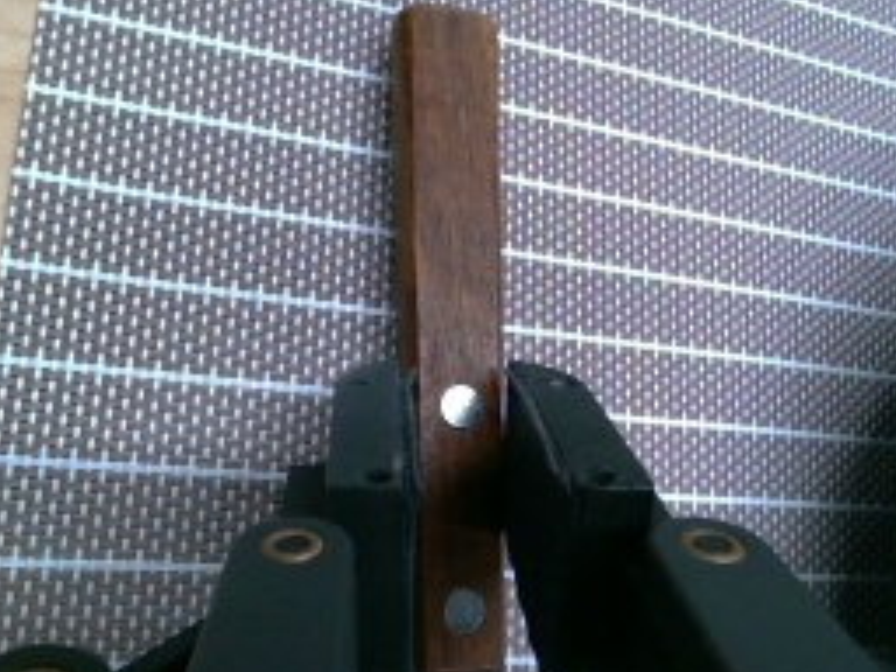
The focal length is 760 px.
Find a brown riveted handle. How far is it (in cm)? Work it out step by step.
Position in the image: (446, 180)
Endpoints: (402, 345), (500, 342)
Size in the image = sqrt((500 - 402)**2 + (345 - 342)**2) = 98 px
Real size ~ 1.3 cm
Distance from the camera = focal length * real size / size in the image = 760 * 1.3 / 98 = 10.1 cm
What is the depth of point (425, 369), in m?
0.095
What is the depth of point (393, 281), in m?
0.113
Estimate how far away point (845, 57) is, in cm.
15.7
